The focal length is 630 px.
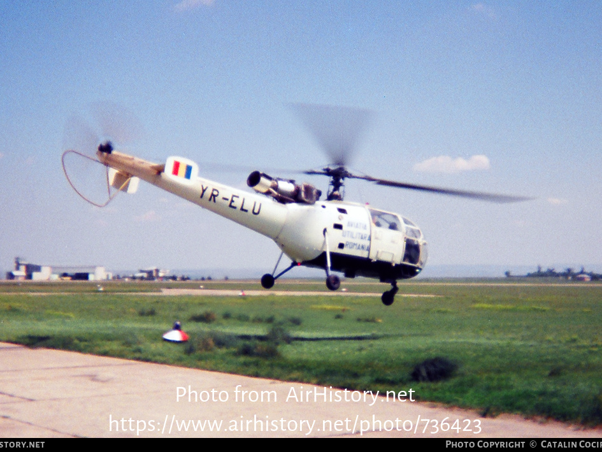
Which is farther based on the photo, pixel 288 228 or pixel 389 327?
pixel 389 327

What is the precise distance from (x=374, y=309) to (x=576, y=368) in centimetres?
2324

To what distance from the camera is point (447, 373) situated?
11.9 meters

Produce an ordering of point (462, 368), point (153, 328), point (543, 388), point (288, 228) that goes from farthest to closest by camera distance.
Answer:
point (153, 328) → point (288, 228) → point (462, 368) → point (543, 388)

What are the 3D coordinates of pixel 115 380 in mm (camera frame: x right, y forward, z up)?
(-3442, 11576, -2862)

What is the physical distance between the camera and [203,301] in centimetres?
4113

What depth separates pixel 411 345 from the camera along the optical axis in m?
17.7

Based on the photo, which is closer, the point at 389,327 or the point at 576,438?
the point at 576,438

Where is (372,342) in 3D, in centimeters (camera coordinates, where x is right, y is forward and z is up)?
(215, 1891, -350)

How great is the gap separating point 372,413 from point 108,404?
394cm

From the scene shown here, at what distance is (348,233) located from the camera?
19046 mm

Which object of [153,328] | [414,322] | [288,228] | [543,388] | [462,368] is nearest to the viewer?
[543,388]

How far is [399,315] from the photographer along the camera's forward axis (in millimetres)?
32176

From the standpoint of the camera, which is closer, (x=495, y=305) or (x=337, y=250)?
(x=337, y=250)

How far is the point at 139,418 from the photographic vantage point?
8.46 meters

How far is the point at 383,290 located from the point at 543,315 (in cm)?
4287

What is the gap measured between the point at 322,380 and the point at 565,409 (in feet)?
14.0

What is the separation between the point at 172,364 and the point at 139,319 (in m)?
14.3

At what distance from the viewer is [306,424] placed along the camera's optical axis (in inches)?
324

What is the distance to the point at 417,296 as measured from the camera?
2285 inches

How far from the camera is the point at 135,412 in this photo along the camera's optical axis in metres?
8.86

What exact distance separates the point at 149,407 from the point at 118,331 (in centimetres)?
1122

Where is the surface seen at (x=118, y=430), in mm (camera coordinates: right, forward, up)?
(-2281, 7806, -2560)
